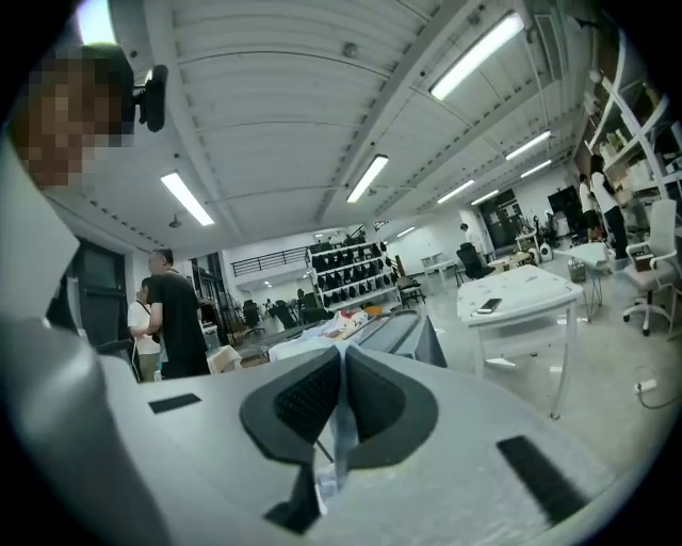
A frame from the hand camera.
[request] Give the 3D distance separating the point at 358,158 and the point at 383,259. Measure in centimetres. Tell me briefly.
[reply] Going straight from the point at 358,158 to the point at 383,259 covers 255.5 centimetres.
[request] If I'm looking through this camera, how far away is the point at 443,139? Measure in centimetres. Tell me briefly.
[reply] Measured from the camera, the point at 443,139 is 210.0 centimetres away.
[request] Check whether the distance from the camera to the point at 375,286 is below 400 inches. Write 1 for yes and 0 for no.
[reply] 1
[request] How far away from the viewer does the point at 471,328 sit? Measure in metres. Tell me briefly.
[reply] The depth of the point at 471,328 is 0.626 metres.
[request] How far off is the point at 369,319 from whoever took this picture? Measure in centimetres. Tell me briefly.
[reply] The distance between the lens and the point at 369,319 is 78.4 centimetres.
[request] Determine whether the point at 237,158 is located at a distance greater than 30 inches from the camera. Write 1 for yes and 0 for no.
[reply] 1
